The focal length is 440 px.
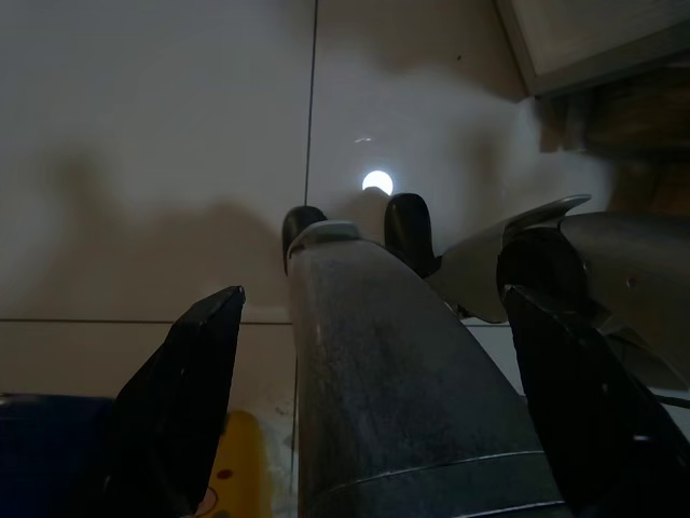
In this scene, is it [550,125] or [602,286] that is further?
[550,125]

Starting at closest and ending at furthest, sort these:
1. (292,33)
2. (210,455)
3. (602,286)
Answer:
(210,455) < (602,286) < (292,33)

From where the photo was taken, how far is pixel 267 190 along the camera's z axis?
62.0cm

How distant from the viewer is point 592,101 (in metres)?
0.648

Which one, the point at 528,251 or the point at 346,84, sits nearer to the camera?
the point at 528,251

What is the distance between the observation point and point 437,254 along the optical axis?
664 millimetres

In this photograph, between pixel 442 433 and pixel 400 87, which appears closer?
pixel 442 433

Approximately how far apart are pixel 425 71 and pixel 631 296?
454 mm

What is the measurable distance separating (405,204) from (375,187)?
0.051m

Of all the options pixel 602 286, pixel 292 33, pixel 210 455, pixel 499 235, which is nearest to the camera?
pixel 210 455

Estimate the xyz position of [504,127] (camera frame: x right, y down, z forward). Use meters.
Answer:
(0.221, -0.188, 0.645)

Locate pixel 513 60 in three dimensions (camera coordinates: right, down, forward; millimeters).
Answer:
(234, -284, 640)

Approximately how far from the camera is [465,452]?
111 mm

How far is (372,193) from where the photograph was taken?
63.5cm

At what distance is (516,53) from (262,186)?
1.320 ft

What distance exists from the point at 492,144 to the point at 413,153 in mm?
121

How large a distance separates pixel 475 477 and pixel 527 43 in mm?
633

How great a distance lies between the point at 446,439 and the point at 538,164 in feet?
2.081

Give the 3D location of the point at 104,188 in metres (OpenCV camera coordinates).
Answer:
(-0.338, -0.093, 0.595)

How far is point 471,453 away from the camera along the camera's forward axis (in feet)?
0.364

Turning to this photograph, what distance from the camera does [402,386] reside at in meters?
0.129

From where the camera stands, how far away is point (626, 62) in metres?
0.480

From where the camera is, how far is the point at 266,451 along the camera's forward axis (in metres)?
0.657
